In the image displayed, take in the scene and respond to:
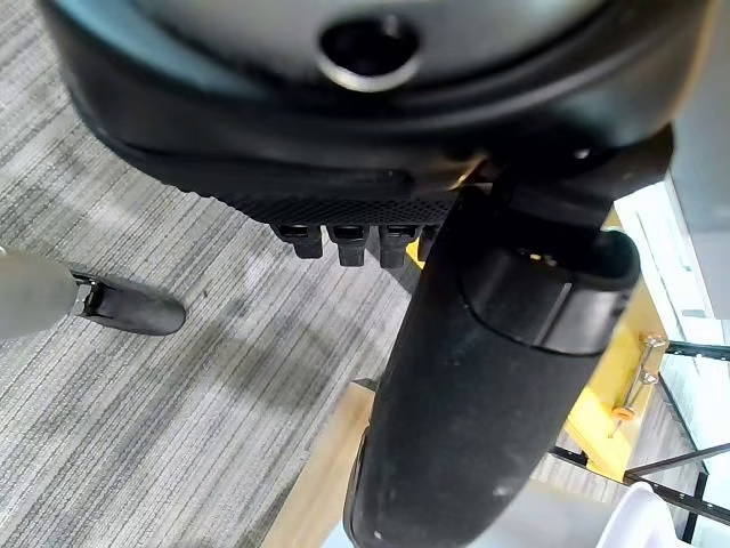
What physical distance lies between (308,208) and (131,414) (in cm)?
56.1

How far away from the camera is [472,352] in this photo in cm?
6.9

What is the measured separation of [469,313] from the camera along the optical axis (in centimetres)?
6.6

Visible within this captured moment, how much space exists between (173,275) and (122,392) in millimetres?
176

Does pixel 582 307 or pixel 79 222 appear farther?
pixel 79 222

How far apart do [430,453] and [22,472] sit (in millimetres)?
627

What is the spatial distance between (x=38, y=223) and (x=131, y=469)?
1.170 ft

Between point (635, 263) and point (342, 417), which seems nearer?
point (635, 263)

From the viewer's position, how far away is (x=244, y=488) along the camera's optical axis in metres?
0.571

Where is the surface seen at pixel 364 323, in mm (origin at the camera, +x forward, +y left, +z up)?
(675, 35, -68)

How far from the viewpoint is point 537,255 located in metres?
0.062

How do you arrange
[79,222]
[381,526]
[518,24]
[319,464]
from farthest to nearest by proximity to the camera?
[319,464]
[79,222]
[381,526]
[518,24]

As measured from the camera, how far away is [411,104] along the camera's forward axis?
0.048 meters

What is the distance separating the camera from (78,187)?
0.453 metres

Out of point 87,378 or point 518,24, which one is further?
point 87,378

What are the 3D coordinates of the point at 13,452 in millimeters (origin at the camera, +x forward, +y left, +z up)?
(431, 472, -209)

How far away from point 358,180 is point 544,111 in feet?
0.102

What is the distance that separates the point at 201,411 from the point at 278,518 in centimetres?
24.1

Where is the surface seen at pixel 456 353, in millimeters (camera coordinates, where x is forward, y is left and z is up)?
(70, -15, -13)

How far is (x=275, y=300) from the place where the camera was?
1.908 ft

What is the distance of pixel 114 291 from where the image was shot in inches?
18.62

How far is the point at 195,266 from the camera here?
0.523 meters

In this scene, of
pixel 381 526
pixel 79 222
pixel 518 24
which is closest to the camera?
pixel 518 24
